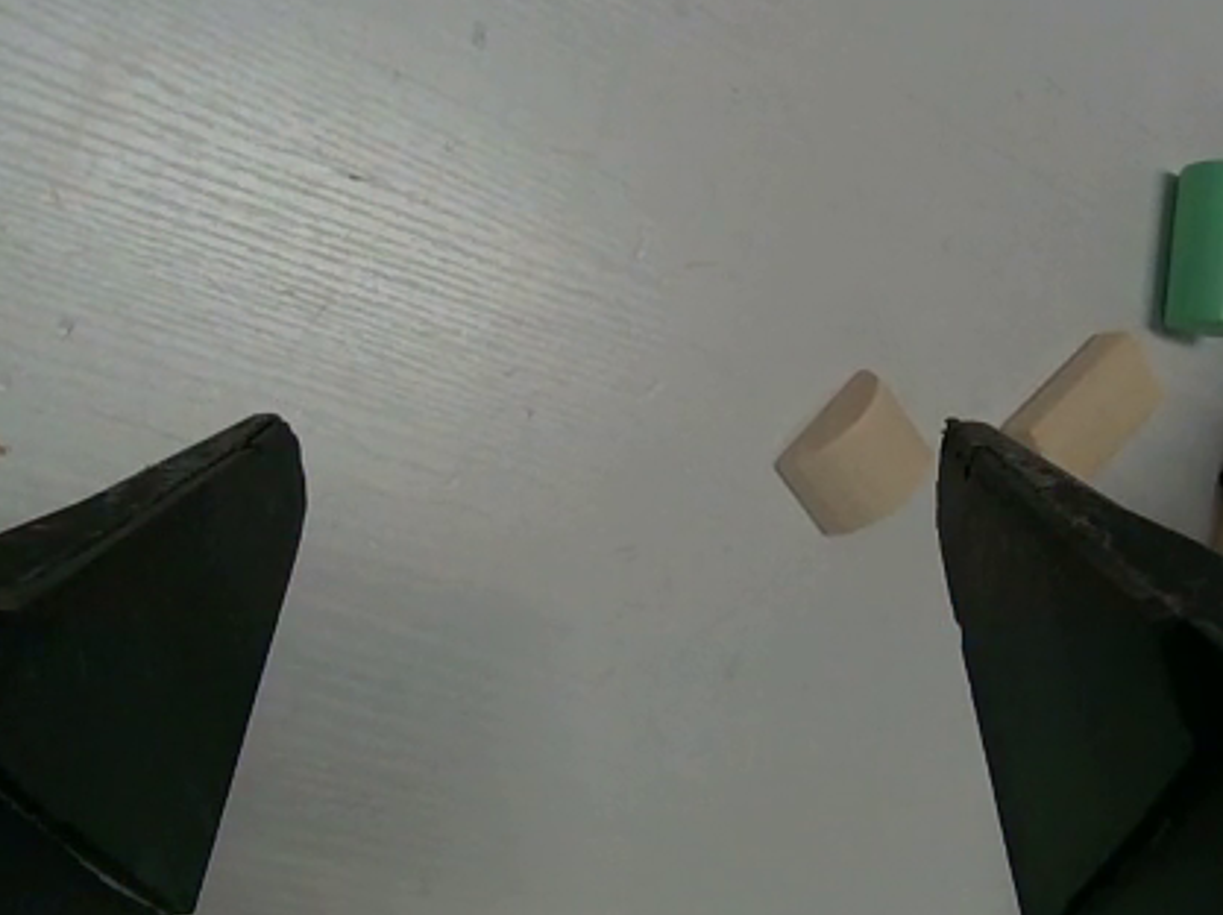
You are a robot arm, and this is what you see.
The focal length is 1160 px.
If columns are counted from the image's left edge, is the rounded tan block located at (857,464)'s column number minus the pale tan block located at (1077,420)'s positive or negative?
Negative

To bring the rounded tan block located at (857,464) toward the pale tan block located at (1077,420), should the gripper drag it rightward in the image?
Yes

